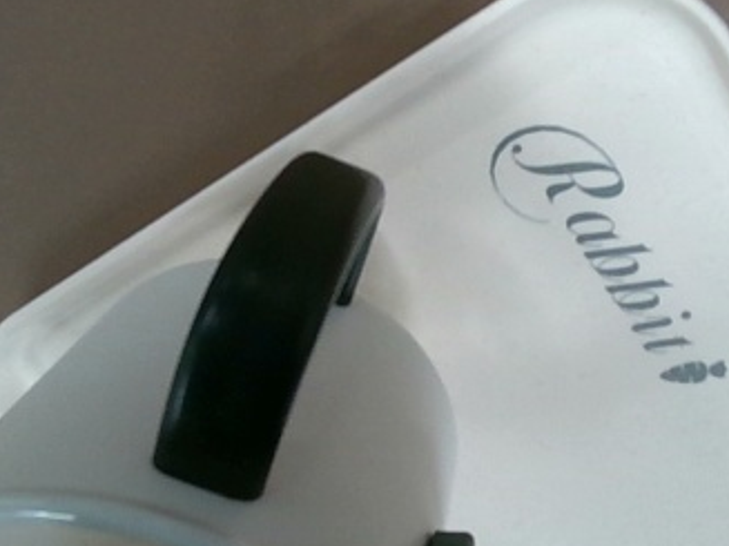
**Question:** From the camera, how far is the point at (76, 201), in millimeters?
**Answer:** about 233 mm

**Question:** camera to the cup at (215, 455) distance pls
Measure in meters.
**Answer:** about 0.12 m

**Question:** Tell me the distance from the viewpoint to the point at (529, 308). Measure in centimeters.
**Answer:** about 22 cm

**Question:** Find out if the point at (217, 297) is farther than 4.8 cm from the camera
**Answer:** yes

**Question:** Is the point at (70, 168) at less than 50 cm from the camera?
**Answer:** yes

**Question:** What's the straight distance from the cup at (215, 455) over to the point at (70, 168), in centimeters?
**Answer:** about 13 cm

